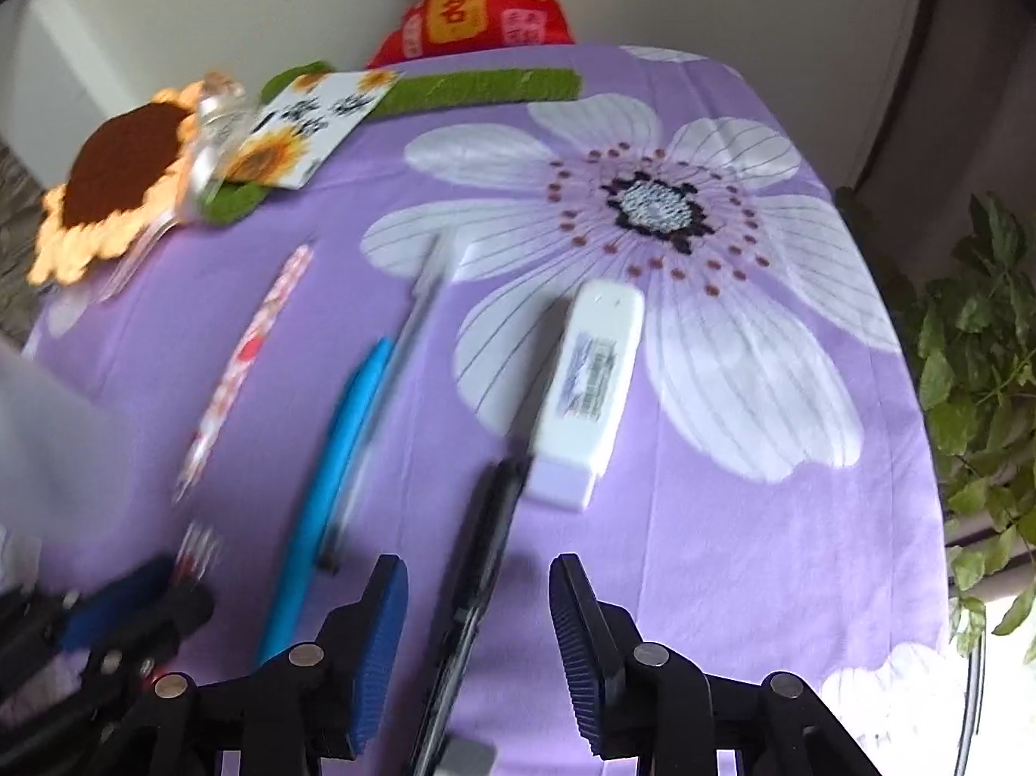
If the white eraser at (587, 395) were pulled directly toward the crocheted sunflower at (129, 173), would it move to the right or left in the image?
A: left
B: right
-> A
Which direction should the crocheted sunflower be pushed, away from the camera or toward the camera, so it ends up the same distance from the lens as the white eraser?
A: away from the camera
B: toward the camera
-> B
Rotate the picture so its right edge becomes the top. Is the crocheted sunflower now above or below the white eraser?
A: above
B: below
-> B
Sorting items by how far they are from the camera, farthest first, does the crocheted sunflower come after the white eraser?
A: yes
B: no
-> B
